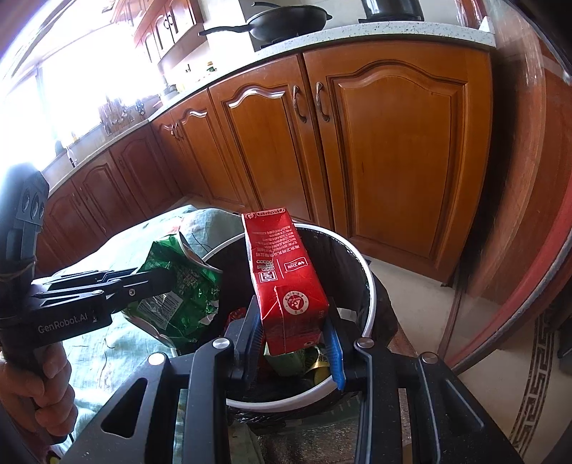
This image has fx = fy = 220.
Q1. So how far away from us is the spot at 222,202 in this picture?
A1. 121.3 centimetres.

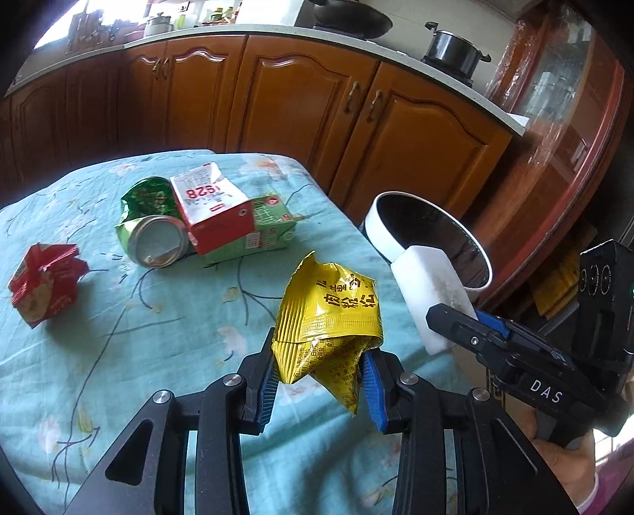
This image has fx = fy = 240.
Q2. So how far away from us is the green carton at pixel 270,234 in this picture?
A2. 21.9 centimetres.

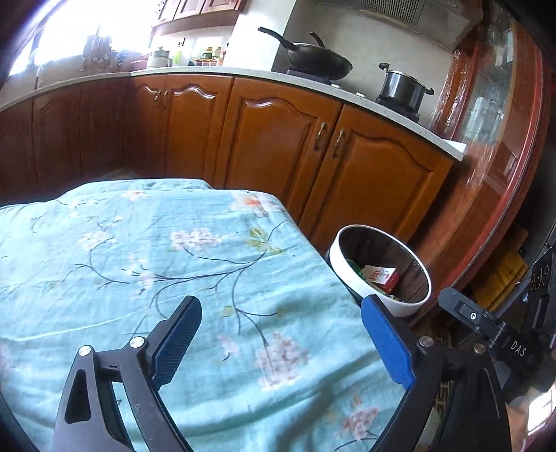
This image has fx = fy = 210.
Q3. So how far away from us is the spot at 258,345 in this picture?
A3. 20.2 centimetres.

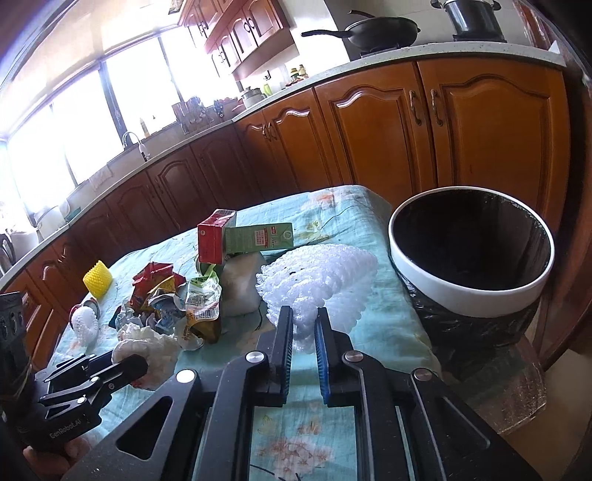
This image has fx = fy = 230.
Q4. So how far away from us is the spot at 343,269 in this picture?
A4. 14.2 centimetres.

